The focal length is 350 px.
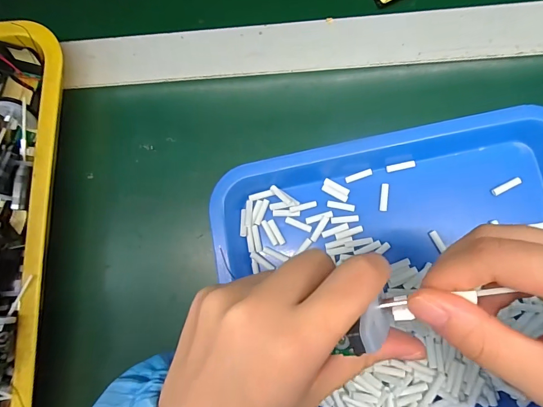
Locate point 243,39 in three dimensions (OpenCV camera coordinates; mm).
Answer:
(-25, -152, 320)

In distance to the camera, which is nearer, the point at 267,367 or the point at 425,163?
the point at 267,367

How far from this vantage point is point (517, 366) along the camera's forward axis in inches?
4.93

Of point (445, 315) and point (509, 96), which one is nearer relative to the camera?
point (445, 315)

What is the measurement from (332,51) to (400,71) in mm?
63

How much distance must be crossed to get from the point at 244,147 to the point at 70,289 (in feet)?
0.63

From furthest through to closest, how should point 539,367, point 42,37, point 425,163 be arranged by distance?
point 42,37 → point 425,163 → point 539,367

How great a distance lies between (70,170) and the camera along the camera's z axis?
0.34 m

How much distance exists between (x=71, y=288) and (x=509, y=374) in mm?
322

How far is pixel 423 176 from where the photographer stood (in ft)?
0.92

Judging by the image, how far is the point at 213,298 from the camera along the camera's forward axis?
0.484 ft

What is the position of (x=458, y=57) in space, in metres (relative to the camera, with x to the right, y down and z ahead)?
(0.162, -0.126, 0.290)

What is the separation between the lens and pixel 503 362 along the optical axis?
0.414 ft

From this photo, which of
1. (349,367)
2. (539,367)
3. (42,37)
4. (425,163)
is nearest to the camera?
(539,367)

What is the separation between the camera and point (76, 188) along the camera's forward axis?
333 mm

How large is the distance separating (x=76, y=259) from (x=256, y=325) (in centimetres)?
25.7

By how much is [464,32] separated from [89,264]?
384 millimetres

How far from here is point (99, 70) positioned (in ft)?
1.12

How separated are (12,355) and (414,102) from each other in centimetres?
37.8

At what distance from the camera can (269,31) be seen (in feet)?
1.05

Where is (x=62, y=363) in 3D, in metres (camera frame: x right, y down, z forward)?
(-0.166, 0.128, 0.304)

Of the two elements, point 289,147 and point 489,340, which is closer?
point 489,340

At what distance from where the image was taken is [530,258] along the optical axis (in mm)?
123
